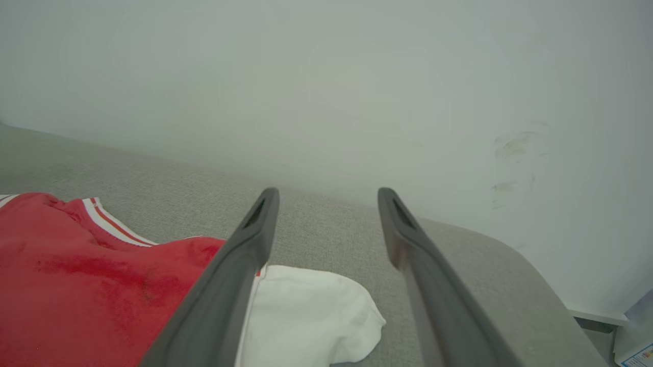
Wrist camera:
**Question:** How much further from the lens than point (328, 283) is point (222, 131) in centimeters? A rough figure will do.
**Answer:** 35cm

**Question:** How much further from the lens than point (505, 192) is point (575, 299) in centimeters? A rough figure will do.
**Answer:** 9cm

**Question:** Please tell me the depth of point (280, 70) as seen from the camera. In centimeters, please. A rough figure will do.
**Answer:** 50cm

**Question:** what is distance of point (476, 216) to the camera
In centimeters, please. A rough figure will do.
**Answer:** 56cm

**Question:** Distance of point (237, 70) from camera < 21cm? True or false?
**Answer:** false

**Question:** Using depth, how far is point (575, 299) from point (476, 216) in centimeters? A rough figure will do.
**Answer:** 40cm

